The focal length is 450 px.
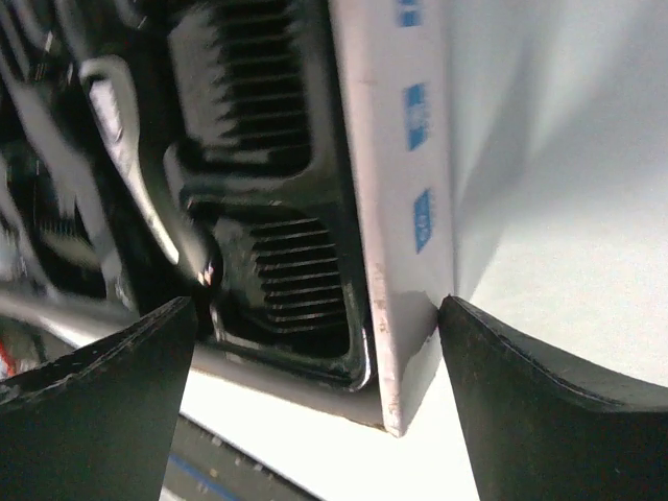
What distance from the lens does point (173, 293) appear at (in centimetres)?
15.4

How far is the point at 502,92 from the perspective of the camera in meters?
0.14

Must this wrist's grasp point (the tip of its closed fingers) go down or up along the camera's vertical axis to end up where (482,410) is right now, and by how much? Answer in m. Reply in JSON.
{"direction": "down", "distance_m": 0.021}

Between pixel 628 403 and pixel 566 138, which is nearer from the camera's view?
pixel 628 403

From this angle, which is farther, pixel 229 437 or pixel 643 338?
pixel 229 437

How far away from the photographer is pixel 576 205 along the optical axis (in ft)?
0.45

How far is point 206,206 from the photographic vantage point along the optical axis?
0.13 m

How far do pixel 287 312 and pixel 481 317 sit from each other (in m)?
0.05

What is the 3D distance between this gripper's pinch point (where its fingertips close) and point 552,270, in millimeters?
79

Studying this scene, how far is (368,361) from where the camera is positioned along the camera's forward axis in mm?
124

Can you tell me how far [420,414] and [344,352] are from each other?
0.10 m

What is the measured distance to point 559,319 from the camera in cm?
15.7

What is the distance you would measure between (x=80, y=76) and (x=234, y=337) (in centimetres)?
9.4

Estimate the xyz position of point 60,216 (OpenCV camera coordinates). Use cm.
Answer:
(-10.5, -1.3, 16.7)

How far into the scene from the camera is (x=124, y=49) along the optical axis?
0.12 metres

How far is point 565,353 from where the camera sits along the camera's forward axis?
0.10m

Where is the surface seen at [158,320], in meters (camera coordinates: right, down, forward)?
(-0.045, 0.018, 0.114)

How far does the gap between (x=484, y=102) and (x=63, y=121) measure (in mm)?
137

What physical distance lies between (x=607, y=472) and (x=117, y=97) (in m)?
0.14

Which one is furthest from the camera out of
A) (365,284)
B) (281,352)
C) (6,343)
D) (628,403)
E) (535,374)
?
(6,343)

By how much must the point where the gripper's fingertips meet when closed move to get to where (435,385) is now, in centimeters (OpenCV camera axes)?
(5.0, 4.2, 4.9)

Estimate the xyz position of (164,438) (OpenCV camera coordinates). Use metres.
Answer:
(-0.045, 0.050, 0.116)

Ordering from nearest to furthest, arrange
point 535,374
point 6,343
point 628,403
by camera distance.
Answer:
point 628,403 < point 535,374 < point 6,343

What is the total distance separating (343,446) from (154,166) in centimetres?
18.7

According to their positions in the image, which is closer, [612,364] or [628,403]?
[628,403]

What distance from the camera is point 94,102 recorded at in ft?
0.44

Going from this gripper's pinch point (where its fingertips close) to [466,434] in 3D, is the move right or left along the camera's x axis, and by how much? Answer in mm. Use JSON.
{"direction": "right", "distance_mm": 41}
